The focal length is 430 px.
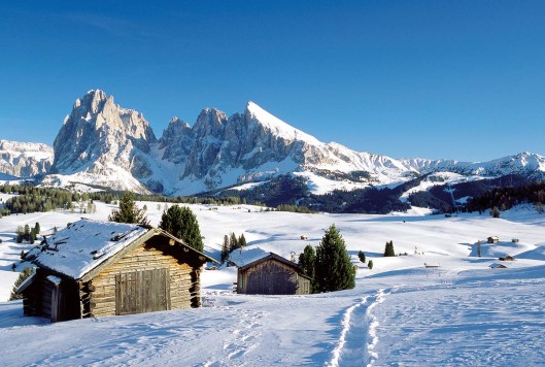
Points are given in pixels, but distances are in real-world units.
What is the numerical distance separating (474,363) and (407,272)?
2040 inches

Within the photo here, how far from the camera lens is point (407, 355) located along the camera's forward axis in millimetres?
10735

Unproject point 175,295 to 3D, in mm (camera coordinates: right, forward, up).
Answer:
(-5930, 25569, -6870)

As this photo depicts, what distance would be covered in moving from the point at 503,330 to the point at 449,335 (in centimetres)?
146

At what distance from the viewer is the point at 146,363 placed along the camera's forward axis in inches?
446

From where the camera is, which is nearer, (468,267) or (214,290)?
(214,290)

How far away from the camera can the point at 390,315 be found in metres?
16.9

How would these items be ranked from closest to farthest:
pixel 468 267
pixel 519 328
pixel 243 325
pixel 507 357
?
pixel 507 357, pixel 519 328, pixel 243 325, pixel 468 267

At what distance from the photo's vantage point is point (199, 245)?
51.7 meters

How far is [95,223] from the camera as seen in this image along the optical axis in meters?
27.6

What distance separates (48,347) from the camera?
46.6 feet

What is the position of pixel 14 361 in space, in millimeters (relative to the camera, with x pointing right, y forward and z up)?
(-8110, 12756, -5612)

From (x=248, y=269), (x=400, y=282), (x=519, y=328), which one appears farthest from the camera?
(x=248, y=269)

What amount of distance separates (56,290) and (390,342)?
60.0 feet

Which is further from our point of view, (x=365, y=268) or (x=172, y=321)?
(x=365, y=268)

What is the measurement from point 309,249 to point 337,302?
3636 cm

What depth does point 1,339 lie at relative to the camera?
53.9 feet

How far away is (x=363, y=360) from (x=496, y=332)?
14.1 feet

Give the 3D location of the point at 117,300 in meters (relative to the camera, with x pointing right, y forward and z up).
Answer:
(-8.66, 23.20, -6.58)

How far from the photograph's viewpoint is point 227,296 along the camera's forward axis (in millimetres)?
30992

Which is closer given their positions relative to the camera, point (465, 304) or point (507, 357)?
point (507, 357)

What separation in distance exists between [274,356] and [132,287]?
14.8 m

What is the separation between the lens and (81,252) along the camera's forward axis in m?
23.7
